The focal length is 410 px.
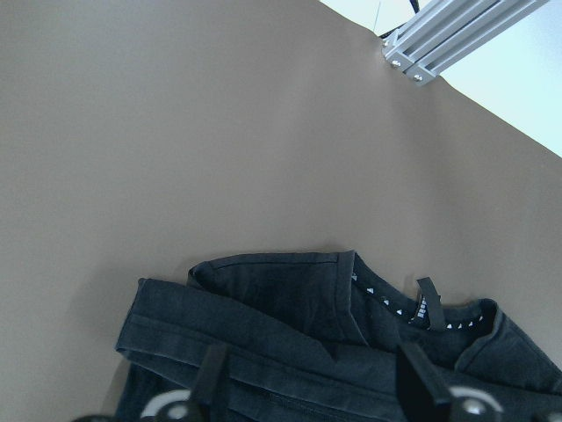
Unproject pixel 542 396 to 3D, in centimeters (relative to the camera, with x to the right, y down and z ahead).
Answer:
(27.5, 19.3, 42.9)

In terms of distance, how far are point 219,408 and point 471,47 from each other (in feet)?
1.449

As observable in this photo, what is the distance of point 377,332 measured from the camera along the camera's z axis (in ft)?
1.289

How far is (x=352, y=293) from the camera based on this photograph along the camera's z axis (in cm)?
39.5

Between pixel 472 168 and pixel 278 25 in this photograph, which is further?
pixel 472 168

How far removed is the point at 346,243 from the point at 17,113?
11.64 inches

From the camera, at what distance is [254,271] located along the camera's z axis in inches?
13.86

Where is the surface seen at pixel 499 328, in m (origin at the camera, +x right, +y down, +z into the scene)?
(0.235, 0.124, 0.440)

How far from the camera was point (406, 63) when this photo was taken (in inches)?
18.65

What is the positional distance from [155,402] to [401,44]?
452 mm

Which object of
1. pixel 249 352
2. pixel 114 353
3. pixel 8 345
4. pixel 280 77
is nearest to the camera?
pixel 8 345

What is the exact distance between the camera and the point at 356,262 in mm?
399

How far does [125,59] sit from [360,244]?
0.274m

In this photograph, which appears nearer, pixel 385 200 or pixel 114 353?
pixel 114 353

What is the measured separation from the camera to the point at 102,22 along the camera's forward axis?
342 millimetres

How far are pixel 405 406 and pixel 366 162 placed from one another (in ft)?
1.067

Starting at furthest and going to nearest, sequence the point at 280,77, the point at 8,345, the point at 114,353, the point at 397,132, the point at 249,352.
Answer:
1. the point at 397,132
2. the point at 280,77
3. the point at 249,352
4. the point at 114,353
5. the point at 8,345

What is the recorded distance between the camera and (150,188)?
0.329 m

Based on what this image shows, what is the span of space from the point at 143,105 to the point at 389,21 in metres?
0.332

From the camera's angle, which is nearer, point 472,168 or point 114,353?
point 114,353

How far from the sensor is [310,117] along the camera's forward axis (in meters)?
0.418

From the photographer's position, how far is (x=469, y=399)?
4.60 inches

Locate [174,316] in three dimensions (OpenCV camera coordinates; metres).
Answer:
(-0.079, 0.077, 0.302)
